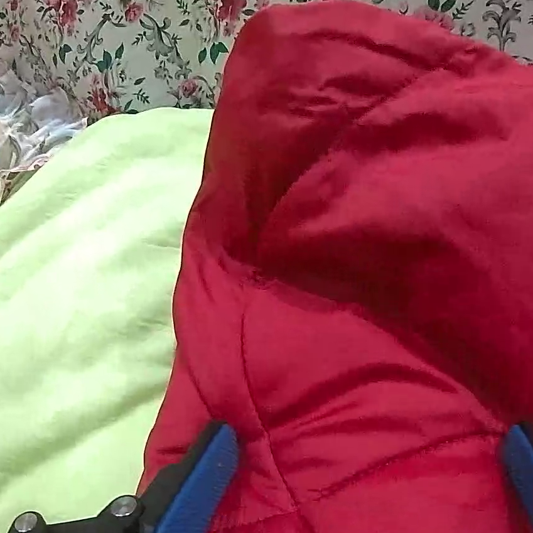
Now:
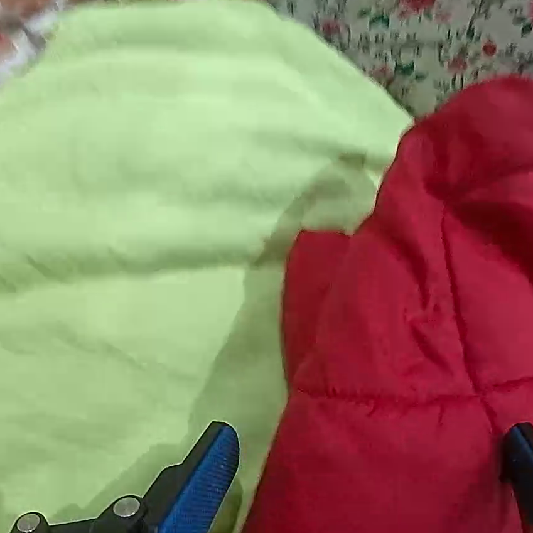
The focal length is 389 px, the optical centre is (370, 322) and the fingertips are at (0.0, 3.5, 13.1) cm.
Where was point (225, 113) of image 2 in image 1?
[99, 251]
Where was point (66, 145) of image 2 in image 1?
out of view
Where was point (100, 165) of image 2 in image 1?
[19, 362]
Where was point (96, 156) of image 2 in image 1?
[15, 355]
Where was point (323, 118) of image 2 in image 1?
[192, 191]
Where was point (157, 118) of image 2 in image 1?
[49, 294]
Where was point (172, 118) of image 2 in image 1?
[60, 285]
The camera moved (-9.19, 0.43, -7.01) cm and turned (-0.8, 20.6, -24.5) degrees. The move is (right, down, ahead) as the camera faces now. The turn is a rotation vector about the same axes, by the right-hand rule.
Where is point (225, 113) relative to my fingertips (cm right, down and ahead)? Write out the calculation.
In image 1: (99, 251)
Lens distortion: too large to triangulate
Depth ≈ 18.4 cm
Right of the camera ≈ -8.1 cm
Down from the camera ≈ -11.6 cm
From the fingertips = (right, down, depth) - fingertips = (-8.1, -11.6, 18.4) - (0.0, 3.5, 13.1) = (-8.1, -15.1, 5.3) cm
Between the fingers? no
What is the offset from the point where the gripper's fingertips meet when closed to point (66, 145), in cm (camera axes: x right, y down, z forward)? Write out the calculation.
In image 1: out of view, so can't triangulate
Depth ≈ 12.6 cm
Right of the camera ≈ -14.3 cm
Down from the camera ≈ -8.3 cm
From the fingertips = (right, down, depth) - fingertips = (-14.3, -8.3, 12.6) - (0.0, 3.5, 13.1) = (-14.3, -11.8, -0.5) cm
Between the fingers? no
